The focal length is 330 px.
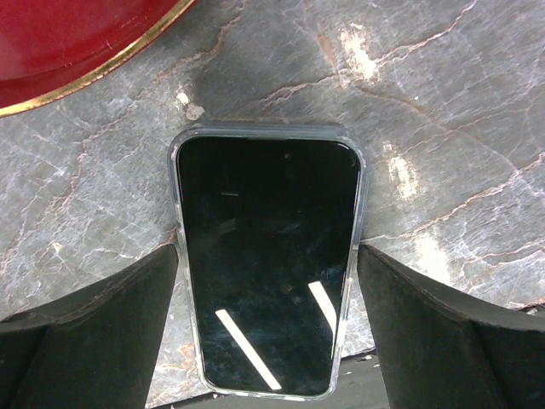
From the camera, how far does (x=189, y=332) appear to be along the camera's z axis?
181 mm

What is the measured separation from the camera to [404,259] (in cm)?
15.2

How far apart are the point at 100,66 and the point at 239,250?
8.4 centimetres

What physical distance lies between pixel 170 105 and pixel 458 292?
0.115 metres

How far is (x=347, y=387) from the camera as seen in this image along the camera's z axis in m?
0.193

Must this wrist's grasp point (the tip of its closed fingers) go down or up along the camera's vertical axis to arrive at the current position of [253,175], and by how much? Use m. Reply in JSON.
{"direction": "up", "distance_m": 0.032}

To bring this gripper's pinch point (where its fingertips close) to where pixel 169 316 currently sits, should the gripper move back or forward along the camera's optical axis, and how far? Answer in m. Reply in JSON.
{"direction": "forward", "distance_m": 0.028}

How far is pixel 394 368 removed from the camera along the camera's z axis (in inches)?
4.12

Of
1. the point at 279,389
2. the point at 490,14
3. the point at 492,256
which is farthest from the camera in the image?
the point at 279,389

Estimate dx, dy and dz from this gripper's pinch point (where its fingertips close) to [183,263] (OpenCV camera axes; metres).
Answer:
(-0.039, 0.007, 0.007)

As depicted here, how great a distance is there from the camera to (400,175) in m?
0.134

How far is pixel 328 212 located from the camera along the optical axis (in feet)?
0.433

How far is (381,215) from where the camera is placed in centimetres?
14.3

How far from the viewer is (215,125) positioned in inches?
5.01

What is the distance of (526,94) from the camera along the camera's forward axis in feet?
0.386

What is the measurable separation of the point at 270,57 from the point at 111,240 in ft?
0.358

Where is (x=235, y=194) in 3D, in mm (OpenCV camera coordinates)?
(-14, -4, 130)

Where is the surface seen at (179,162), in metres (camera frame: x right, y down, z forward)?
(-0.035, -0.016, 0.126)

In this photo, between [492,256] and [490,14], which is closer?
[490,14]

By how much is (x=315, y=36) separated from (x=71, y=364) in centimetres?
11.6

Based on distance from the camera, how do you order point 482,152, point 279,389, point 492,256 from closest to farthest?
point 482,152
point 492,256
point 279,389

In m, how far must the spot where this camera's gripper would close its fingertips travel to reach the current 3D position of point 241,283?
0.018

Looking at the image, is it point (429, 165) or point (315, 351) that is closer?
point (429, 165)

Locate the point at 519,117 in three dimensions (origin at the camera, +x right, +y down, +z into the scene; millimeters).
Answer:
(91, -32, 121)

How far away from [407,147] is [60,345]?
0.125m

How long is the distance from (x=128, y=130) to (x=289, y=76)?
67 mm

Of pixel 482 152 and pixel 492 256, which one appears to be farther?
pixel 492 256
